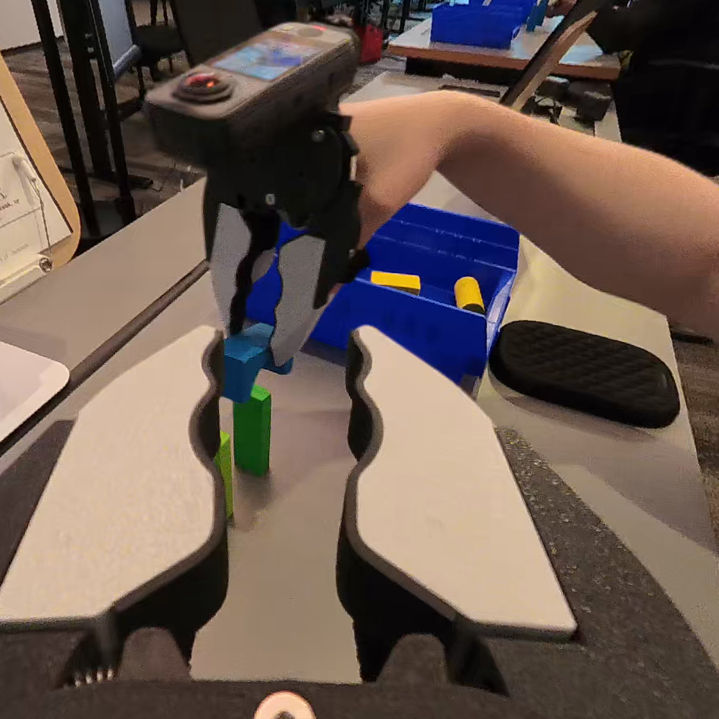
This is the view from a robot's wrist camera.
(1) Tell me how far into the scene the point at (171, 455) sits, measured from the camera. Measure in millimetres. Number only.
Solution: 82
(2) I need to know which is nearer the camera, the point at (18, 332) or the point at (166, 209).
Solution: point at (18, 332)
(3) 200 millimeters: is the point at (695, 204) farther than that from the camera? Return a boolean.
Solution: true
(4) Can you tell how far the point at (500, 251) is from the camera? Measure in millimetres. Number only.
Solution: 672
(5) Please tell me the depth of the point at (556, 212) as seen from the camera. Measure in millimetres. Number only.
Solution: 344
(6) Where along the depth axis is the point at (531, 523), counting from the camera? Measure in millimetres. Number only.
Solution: 80
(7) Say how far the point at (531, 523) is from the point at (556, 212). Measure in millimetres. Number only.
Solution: 304
